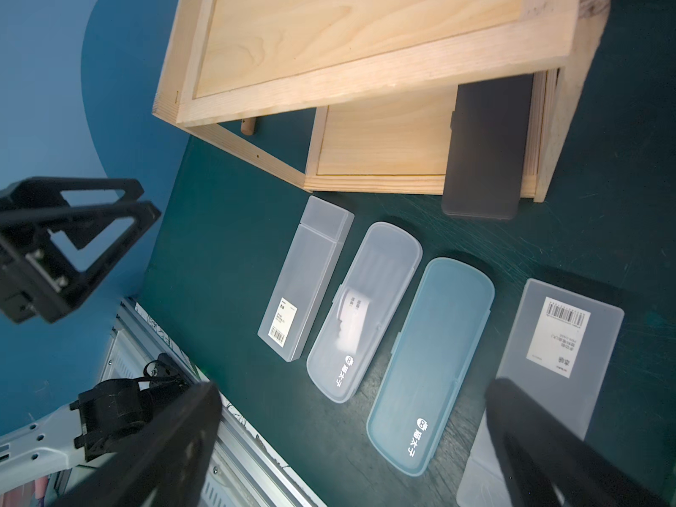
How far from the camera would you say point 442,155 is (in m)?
0.321

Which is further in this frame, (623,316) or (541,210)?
(541,210)

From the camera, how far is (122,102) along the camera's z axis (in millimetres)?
559

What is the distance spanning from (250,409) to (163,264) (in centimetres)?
36.8

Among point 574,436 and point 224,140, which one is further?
point 224,140

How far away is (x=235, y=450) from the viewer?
461mm

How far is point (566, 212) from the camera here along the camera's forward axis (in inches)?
10.80

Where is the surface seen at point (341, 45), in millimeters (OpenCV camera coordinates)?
(2, -121, 172)

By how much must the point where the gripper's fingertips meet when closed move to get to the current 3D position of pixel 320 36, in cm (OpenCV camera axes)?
(-1.5, -18.0, 8.5)

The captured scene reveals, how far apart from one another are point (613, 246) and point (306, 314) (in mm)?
342

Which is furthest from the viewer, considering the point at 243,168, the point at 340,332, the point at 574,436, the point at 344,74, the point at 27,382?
the point at 27,382

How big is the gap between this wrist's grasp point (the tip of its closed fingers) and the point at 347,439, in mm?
317

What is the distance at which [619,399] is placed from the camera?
9.50 inches

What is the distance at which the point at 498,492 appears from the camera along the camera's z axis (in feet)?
0.847

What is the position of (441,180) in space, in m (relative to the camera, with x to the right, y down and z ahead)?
(0.118, -0.079, 0.318)

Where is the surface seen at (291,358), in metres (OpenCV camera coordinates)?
(-0.064, 0.136, 0.405)

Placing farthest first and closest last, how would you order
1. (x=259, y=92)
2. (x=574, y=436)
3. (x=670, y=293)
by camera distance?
(x=670, y=293) → (x=259, y=92) → (x=574, y=436)

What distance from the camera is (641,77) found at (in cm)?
25.5

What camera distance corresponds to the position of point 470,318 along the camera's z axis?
29.6 cm

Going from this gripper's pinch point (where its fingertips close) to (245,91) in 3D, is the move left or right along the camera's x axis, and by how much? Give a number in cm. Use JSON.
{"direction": "left", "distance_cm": 7.3}

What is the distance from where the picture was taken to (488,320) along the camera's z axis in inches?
11.74

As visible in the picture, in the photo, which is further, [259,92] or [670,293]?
[670,293]

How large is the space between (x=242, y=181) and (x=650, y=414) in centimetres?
58.8

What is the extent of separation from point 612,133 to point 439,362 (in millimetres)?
270

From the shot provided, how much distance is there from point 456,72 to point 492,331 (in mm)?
249

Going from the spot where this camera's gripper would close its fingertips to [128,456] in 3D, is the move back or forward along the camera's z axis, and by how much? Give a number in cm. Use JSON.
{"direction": "back", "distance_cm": 2.9}

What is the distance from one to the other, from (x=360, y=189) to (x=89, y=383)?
0.793 metres
